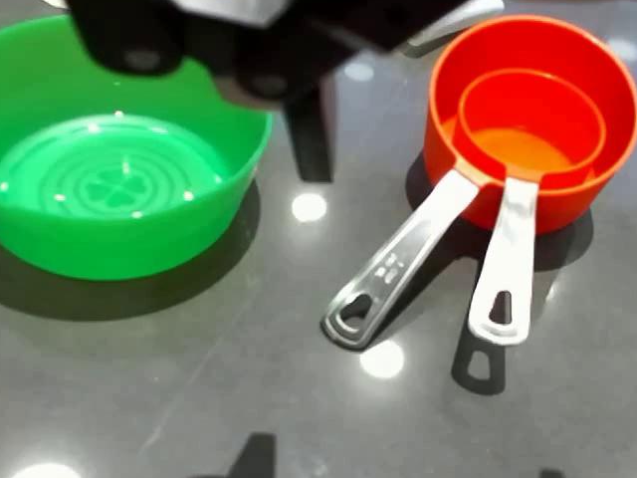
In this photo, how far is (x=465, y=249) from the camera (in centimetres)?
32.0

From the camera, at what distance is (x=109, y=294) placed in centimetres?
29.2

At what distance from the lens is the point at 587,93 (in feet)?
1.07

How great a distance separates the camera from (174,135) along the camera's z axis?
1.055ft

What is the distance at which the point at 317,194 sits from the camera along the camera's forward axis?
1.085 ft

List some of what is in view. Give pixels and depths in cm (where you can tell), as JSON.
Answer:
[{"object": "green cup", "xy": [135, 234]}, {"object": "larger outer cup", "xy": [559, 209]}, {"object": "smaller inner cup", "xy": [531, 120], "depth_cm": 34.3}]

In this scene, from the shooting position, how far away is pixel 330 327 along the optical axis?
0.28 meters

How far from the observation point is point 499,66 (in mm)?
338
